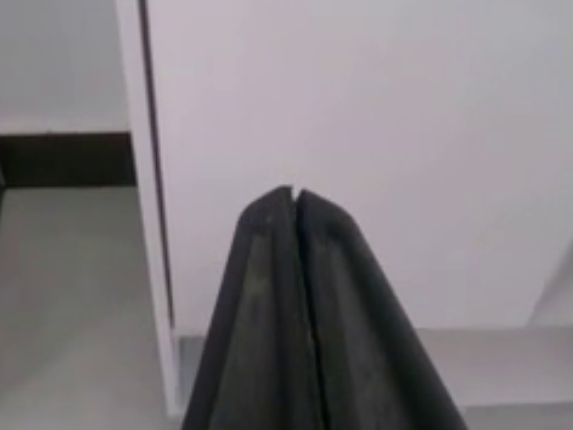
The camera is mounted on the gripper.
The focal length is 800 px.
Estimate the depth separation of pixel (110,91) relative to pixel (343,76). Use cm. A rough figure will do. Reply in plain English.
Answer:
Looks like 33 cm.
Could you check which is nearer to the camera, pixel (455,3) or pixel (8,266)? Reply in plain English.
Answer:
It's pixel (455,3).
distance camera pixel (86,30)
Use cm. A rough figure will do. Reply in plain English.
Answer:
Maybe 66 cm.
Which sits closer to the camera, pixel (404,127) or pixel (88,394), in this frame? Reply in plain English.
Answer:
Pixel (404,127) is nearer.
